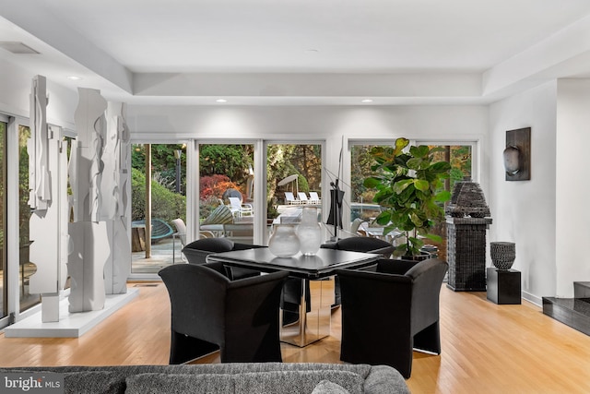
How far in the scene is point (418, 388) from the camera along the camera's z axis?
306cm

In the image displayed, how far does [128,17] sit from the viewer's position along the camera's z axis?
3.98m

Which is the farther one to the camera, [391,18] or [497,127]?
[497,127]

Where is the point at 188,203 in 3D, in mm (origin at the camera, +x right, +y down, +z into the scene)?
(-1460, 89, 6672)

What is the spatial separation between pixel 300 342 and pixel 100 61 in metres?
3.36

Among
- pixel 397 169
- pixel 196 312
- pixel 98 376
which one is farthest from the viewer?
pixel 397 169

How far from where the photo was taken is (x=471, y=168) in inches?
264

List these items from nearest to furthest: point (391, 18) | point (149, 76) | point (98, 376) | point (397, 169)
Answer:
point (98, 376)
point (391, 18)
point (397, 169)
point (149, 76)

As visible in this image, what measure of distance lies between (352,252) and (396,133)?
9.07 feet

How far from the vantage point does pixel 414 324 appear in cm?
324

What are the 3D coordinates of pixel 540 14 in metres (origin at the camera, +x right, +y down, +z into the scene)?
(1.97, -1.46, 3.90)

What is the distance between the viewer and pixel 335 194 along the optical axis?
6297 millimetres

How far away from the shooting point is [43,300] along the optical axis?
4.33 m

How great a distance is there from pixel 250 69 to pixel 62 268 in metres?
3.05

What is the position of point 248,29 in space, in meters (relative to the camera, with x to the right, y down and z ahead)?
(-0.41, -1.48, 4.28)

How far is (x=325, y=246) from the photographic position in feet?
16.3

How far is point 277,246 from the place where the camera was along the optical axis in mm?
3816

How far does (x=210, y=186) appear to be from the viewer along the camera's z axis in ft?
22.1

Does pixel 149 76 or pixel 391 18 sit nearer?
pixel 391 18

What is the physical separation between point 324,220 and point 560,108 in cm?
312

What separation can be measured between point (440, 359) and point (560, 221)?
234 centimetres

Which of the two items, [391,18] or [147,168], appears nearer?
[391,18]

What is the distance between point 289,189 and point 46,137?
131 inches
